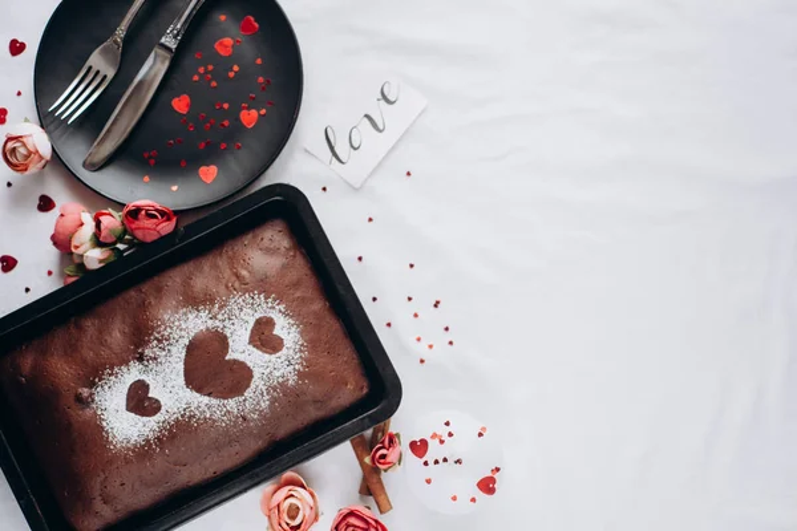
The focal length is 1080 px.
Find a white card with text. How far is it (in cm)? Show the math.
Pixel: (364, 128)
Edge pixels: (323, 162), (411, 86)
Size in the image = √((411 − 323)² + (162 − 86)²) = 116 px
True size ≈ 10.0 cm
Distance from the camera = focal length × true size / size in the image = 1080 × 10.0 / 116 = 93.1 cm
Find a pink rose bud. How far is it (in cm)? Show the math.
Pixel: (148, 221)
Edge pixels: (122, 215), (176, 225)
Size in the image = √((176 − 122)² + (225 − 215)²) = 55 px
True size ≈ 4.1 cm
Distance from the camera = focal length × true size / size in the image = 1080 × 4.1 / 55 = 80.5 cm
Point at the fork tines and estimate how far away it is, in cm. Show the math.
Pixel: (80, 93)
Edge pixels: (57, 116), (101, 72)
Size in the image = √((101 − 57)² + (116 − 72)²) = 62 px
True size ≈ 5.1 cm
Distance from the camera = focal length × true size / size in the image = 1080 × 5.1 / 62 = 88.8 cm
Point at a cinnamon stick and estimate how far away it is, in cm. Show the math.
Pixel: (371, 474)
Edge pixels: (355, 437), (387, 511)
Size in the image = √((387 − 355)² + (511 − 437)²) = 81 px
True size ≈ 6.7 cm
Distance from the camera = focal length × true size / size in the image = 1080 × 6.7 / 81 = 89.3 cm
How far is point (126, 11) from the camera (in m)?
0.90
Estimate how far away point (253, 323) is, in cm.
81.6
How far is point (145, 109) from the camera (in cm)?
88.9
